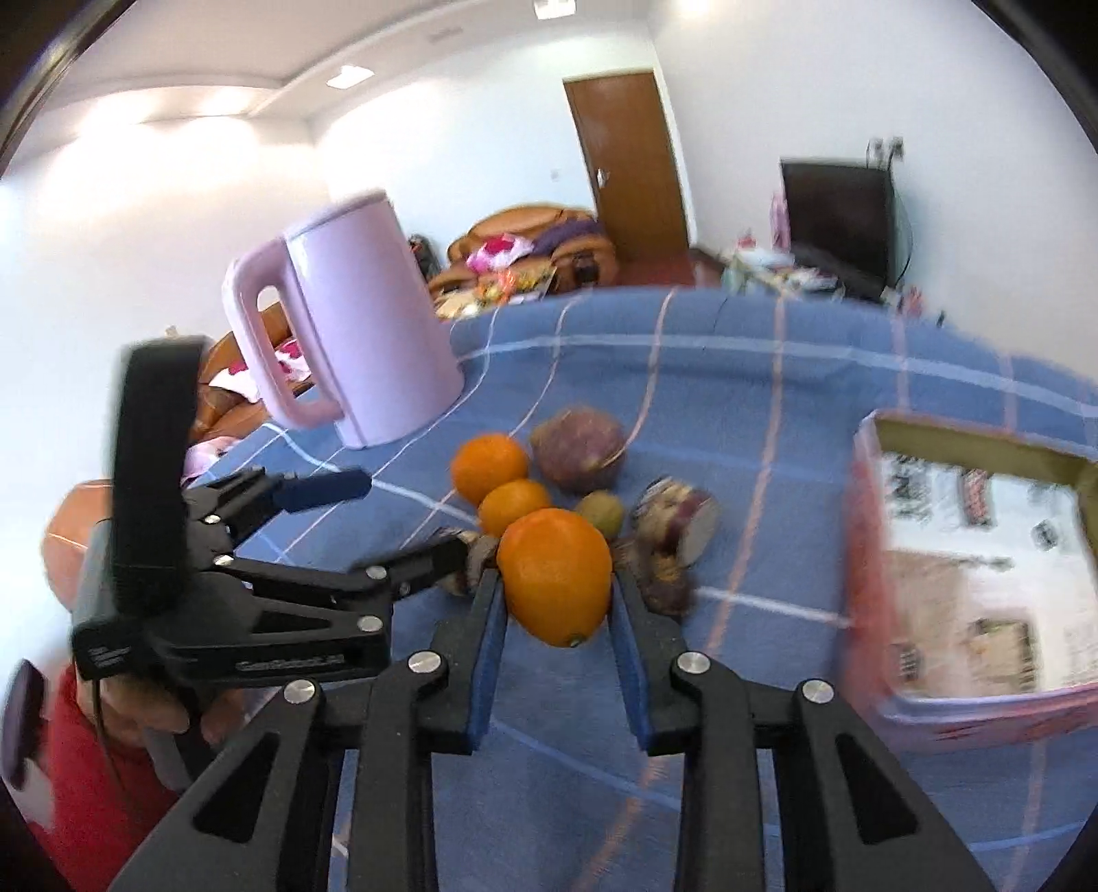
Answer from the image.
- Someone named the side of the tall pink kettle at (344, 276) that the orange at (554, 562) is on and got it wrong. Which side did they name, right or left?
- Left
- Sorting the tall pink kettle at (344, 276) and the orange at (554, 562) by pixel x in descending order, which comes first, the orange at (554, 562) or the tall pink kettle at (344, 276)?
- The orange
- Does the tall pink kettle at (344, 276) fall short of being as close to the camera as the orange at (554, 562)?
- Yes
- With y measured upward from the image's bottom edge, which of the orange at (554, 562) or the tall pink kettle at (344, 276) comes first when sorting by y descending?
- The tall pink kettle
